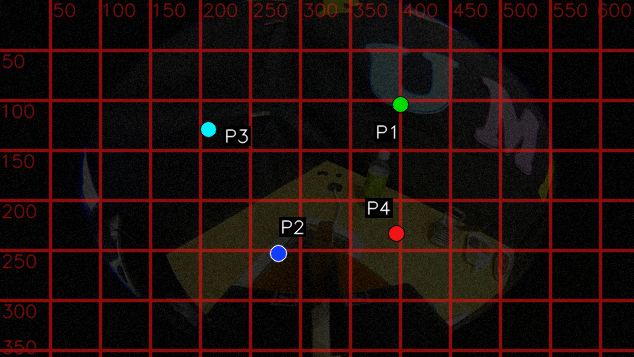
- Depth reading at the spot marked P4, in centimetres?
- ~43 centimetres.
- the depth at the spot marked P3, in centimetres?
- ~54 centimetres.
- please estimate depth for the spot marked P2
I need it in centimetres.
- ~20 centimetres.
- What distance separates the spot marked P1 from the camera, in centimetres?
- ~46 centimetres.
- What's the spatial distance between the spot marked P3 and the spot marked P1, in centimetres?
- ~78 centimetres.
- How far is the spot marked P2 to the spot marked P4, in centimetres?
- ~37 centimetres.
